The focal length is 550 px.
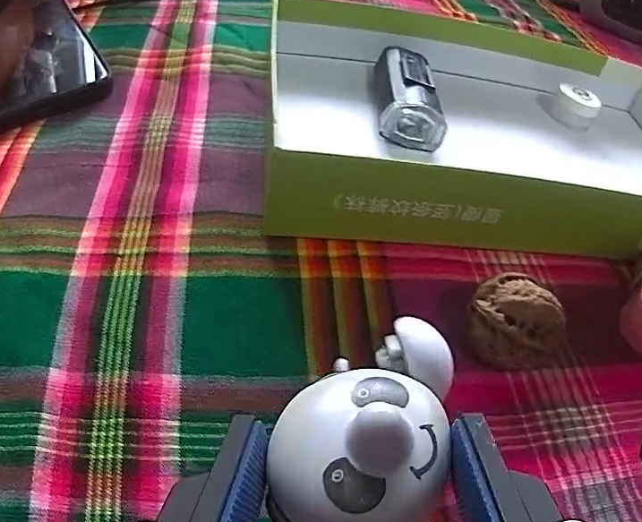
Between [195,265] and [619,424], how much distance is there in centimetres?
14.8

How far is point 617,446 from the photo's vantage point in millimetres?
149

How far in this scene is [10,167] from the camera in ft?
0.648

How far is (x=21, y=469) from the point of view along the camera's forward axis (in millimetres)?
121

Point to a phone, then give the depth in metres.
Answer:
[27,57], 0.240 metres

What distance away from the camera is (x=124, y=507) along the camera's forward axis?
0.120m

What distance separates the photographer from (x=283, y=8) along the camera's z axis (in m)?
0.265

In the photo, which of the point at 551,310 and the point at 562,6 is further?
the point at 562,6

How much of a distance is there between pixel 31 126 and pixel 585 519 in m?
0.259

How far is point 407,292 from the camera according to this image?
181mm

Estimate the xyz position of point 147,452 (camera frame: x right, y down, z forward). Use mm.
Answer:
(-45, 49, 131)

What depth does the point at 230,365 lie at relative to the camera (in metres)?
0.153

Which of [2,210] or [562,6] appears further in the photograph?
[562,6]

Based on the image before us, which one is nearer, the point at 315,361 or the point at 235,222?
the point at 315,361

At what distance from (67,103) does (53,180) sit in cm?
5.2

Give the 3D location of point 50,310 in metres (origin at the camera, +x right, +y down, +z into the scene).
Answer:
(-0.084, 0.014, 0.156)

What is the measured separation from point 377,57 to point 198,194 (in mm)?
147

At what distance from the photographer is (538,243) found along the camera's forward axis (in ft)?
0.647

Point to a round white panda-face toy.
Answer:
(358, 474)
